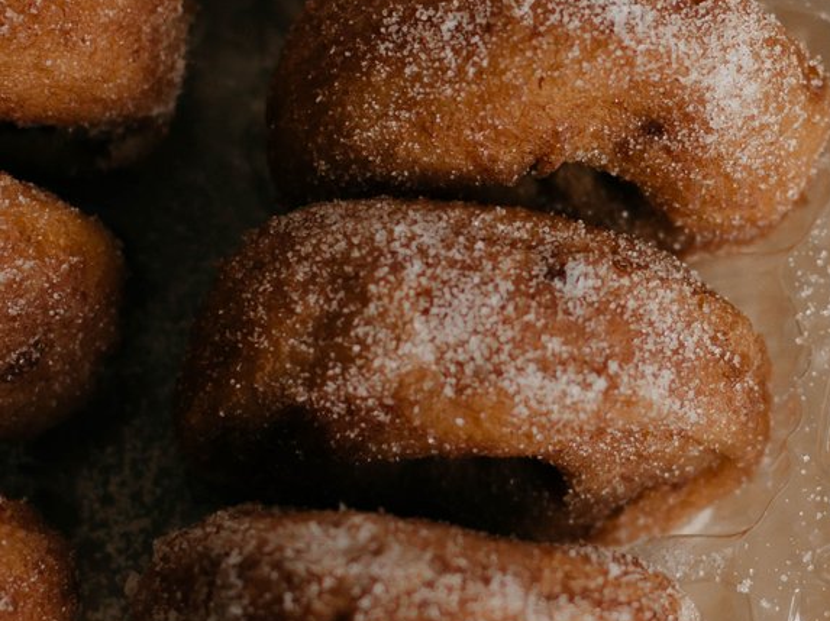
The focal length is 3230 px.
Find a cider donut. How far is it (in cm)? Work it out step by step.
Location: (471, 371)
Edge pixels: (194, 345), (764, 401)
Span in pixels = √((764 − 194)² + (401 − 345)²) = 573 px
Actual span ≈ 7.9 cm
Distance = focal length × actual span / span in pixels = 3230 × 7.9 / 573 = 44.5 cm
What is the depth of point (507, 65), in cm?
45.2
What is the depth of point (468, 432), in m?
0.436
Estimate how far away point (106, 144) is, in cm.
48.5
